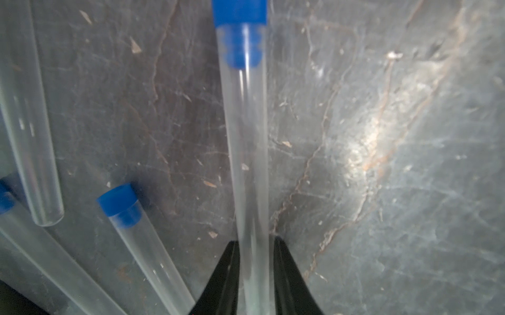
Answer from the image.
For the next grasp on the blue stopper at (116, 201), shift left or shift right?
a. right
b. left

b

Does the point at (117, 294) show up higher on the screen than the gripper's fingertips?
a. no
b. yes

a

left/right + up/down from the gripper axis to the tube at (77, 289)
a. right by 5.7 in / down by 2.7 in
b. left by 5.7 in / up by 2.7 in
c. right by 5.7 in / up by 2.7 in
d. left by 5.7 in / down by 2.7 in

d

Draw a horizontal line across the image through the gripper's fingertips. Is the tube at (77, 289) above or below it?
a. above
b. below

b

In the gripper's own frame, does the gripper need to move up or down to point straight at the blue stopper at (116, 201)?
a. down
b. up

b

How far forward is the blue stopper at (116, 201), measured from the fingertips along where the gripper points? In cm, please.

1.1 cm

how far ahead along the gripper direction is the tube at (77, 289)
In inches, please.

0.7 in

